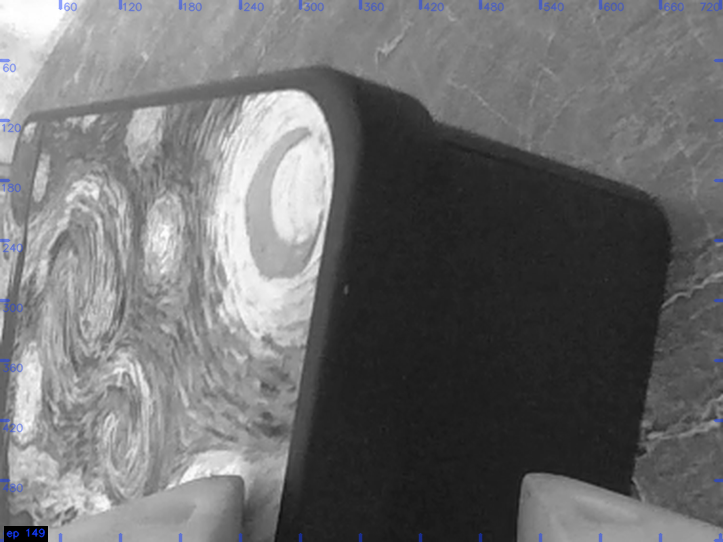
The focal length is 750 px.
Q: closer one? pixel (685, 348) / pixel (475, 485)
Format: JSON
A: {"estimate": "pixel (475, 485)"}
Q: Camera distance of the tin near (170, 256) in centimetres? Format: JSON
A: {"estimate_cm": 12.4}
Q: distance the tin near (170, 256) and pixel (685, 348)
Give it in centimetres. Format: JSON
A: {"estimate_cm": 9.0}
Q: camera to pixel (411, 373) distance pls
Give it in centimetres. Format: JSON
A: {"estimate_cm": 9.7}
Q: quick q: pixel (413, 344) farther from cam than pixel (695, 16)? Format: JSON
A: {"estimate": false}
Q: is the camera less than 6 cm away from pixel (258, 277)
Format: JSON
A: {"estimate": false}
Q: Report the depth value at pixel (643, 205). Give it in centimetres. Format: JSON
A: {"estimate_cm": 13.0}
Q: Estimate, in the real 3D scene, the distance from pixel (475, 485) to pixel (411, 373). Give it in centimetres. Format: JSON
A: {"estimate_cm": 2.4}
